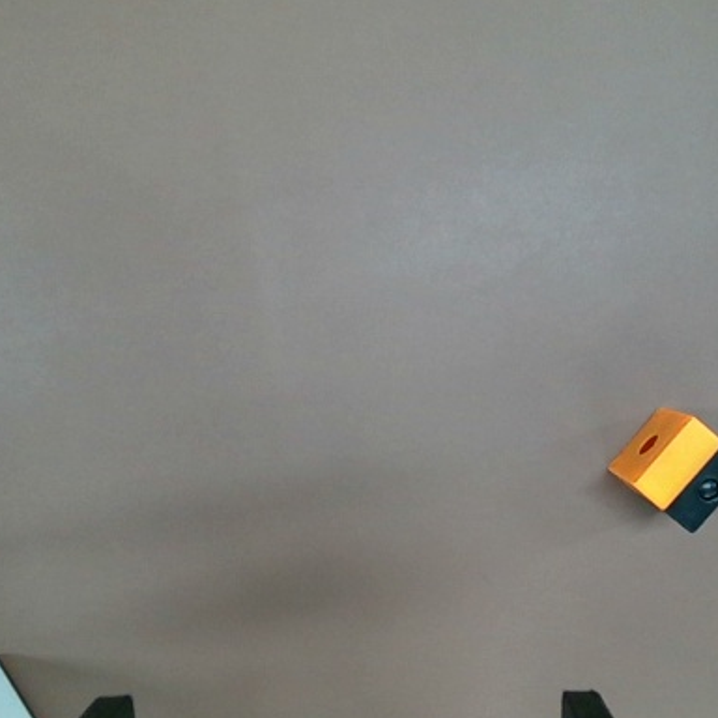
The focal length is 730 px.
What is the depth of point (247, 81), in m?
0.592
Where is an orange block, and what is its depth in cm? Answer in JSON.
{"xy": [674, 445], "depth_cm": 56.4}
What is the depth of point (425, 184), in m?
0.605
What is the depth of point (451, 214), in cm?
60.9
